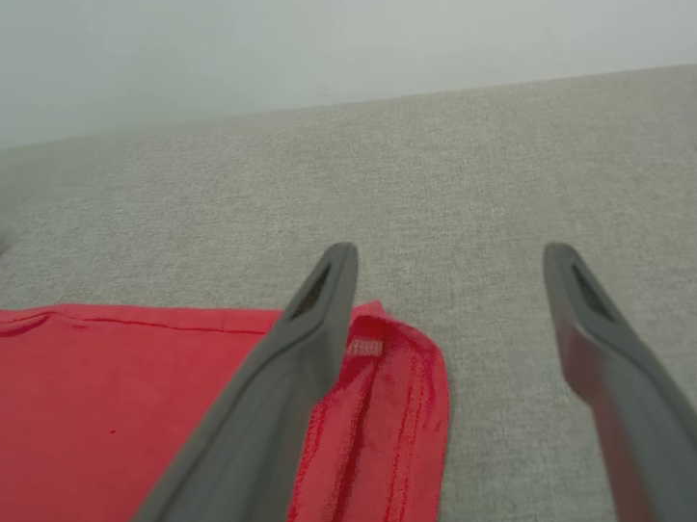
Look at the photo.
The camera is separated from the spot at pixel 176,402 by 0.216 metres.
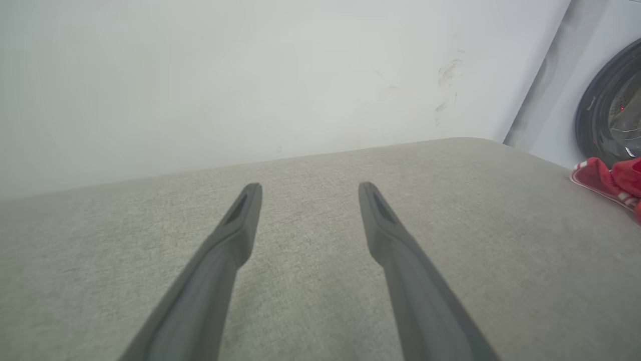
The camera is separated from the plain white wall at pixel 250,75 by 0.406 metres.
